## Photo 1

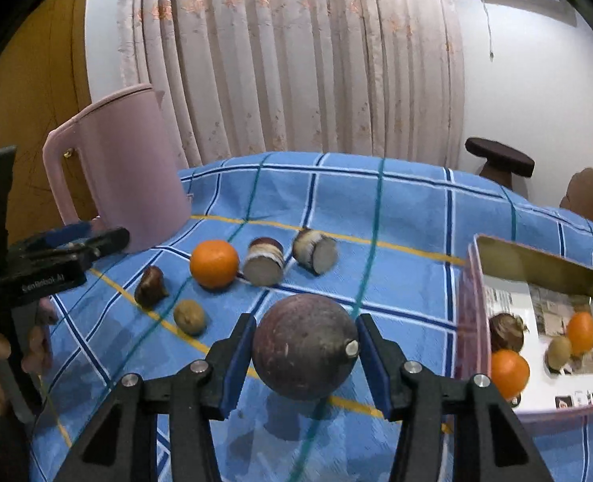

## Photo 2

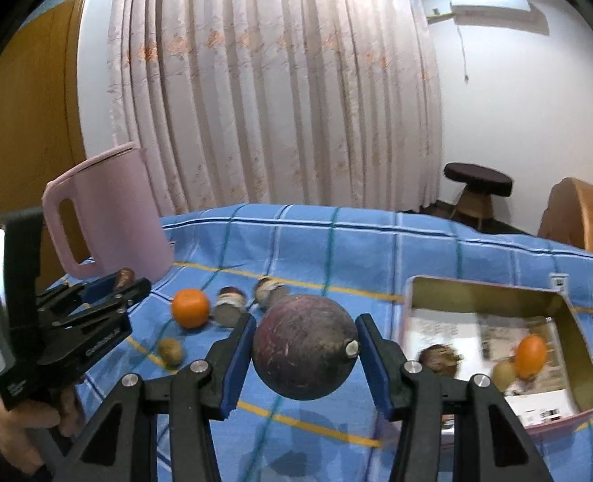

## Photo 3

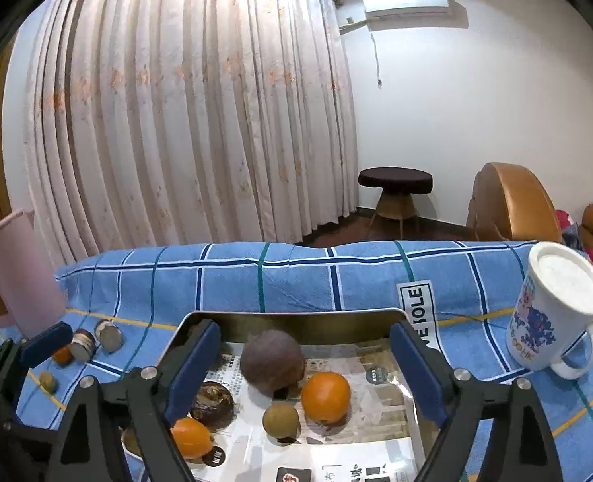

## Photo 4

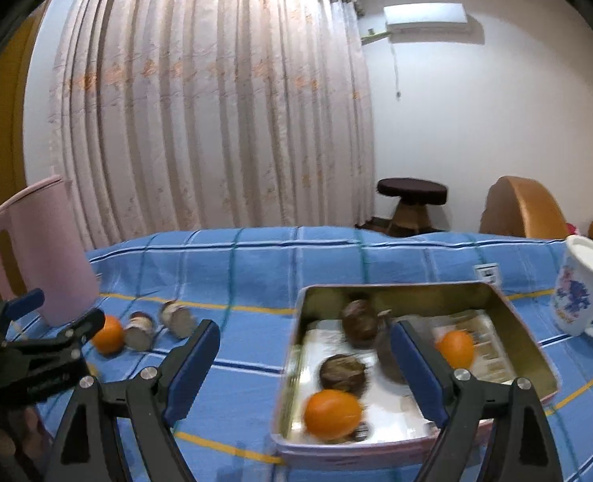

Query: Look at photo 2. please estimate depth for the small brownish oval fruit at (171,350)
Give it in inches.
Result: Close to 7.6 in.
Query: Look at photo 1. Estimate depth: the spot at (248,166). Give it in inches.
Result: Estimated at 12.9 in.
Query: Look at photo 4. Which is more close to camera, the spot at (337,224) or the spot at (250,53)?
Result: The closer one is the spot at (250,53).
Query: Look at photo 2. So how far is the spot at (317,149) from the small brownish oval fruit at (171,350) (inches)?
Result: I'd say 48.4 in.
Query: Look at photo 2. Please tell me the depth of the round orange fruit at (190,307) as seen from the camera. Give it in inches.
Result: Estimated at 9.1 in.
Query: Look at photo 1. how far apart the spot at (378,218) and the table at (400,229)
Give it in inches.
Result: Around 1.1 in, point to point.
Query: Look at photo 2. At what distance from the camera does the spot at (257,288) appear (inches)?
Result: Roughly 10.0 in from the viewpoint.
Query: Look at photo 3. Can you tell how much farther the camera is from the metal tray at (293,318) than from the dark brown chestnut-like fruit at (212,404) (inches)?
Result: Estimated 2.1 in.
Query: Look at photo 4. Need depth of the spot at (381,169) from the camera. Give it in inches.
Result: 91.1 in.
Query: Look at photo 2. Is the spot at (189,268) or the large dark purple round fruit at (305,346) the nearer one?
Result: Should be the large dark purple round fruit at (305,346).
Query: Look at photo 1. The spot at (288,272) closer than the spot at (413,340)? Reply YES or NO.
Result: NO
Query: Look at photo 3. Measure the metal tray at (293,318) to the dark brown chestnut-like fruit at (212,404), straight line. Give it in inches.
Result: Estimated: 3.9 in.
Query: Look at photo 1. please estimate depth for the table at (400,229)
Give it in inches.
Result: Somewhere near 9.2 in.
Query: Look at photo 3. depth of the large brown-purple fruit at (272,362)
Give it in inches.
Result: It's about 6.3 in away.
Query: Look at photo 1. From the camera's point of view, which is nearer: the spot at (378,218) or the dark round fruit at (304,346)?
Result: The dark round fruit at (304,346), by the look of it.
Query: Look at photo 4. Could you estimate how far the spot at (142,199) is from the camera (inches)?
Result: The spot at (142,199) sits about 34.1 in away.
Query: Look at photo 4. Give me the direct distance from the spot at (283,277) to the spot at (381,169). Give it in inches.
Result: I get 92.7 in.
